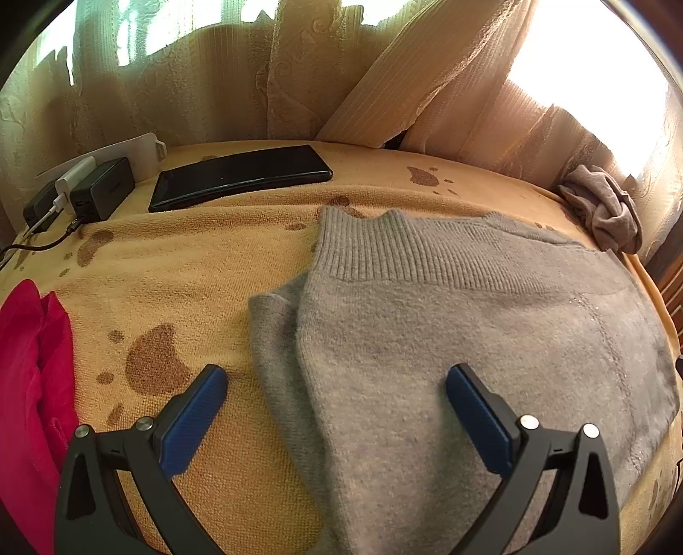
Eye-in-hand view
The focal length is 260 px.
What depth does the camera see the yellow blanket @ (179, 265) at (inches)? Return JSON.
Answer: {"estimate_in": 5.6}
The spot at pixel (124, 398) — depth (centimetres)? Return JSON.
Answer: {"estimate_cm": 8.9}
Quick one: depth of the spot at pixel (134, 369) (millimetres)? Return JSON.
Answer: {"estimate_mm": 99}
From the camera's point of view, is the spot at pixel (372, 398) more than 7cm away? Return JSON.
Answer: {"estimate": true}
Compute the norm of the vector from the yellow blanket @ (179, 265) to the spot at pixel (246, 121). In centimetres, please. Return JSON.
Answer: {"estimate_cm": 21.1}
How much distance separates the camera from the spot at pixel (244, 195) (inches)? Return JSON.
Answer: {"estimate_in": 7.3}
